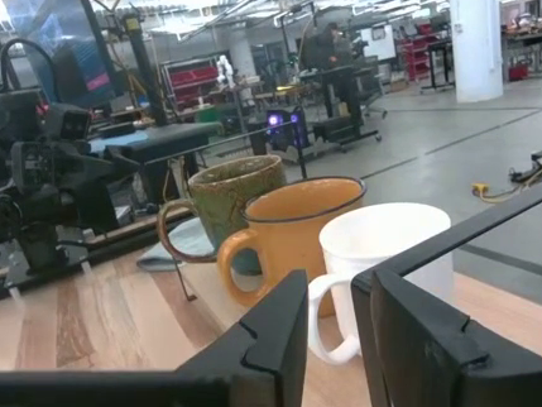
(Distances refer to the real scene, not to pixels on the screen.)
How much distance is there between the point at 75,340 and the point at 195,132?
2.666 feet

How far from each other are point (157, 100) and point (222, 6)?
13.195ft

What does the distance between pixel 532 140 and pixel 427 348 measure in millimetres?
4419

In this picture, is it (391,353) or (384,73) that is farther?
(384,73)

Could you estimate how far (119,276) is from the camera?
26.15 inches

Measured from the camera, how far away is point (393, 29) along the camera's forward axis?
5401 mm

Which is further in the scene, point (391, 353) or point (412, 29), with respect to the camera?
point (412, 29)

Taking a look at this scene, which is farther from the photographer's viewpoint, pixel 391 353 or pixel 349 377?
pixel 349 377

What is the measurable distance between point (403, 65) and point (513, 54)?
1.559m

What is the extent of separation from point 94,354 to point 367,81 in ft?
17.887

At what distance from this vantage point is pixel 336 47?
4.857 metres

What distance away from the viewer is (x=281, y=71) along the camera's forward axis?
509.7 cm

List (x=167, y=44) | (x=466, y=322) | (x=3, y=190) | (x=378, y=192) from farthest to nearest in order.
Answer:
(x=167, y=44)
(x=378, y=192)
(x=3, y=190)
(x=466, y=322)

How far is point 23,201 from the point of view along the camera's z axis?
2.139ft

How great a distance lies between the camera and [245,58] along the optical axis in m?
5.296

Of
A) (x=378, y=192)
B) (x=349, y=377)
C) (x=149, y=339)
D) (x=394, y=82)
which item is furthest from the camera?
(x=394, y=82)

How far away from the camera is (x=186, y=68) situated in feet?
16.460

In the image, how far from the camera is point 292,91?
194.82 inches

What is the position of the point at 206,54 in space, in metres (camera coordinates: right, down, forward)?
(-0.783, -1.828, 5.153)

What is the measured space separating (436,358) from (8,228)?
2.452ft

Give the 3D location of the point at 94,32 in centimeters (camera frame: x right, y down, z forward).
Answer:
(-38.6, -37.5, 93.2)

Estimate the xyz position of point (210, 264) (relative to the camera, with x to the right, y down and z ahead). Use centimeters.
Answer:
(-7.4, 7.6, 51.5)

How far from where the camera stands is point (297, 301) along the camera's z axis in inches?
3.32
